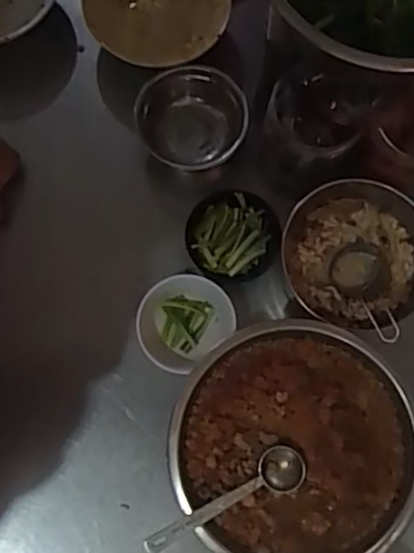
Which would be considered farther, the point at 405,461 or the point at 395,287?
the point at 395,287

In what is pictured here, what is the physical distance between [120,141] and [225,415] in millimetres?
338

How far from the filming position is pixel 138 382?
65.4 centimetres

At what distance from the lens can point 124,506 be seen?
624 millimetres

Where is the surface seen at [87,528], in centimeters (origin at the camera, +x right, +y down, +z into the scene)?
(-11.5, 24.2, 62.3)

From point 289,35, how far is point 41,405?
0.67m

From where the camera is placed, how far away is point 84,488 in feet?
2.06

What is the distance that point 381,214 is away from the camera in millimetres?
639

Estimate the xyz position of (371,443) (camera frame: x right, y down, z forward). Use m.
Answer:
(0.142, 0.144, 0.556)

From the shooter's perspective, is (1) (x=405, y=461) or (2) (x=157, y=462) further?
(2) (x=157, y=462)

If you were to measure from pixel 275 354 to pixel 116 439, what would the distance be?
0.19 metres

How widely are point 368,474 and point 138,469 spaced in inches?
8.80

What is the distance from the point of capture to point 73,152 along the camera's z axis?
727 mm

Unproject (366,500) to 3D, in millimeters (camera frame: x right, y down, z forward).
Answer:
(135, 190, 547)

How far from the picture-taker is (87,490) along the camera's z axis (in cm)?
62.7

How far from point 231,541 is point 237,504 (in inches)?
1.19

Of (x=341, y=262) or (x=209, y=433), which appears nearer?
(x=209, y=433)

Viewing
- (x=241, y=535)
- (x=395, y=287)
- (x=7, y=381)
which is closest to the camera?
(x=241, y=535)

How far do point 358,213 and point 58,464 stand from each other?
0.38 m

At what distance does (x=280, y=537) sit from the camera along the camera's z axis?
21.69 inches

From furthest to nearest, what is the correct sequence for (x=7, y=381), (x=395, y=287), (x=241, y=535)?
(x=7, y=381), (x=395, y=287), (x=241, y=535)

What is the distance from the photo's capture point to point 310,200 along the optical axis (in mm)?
632

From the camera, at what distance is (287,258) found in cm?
64.0
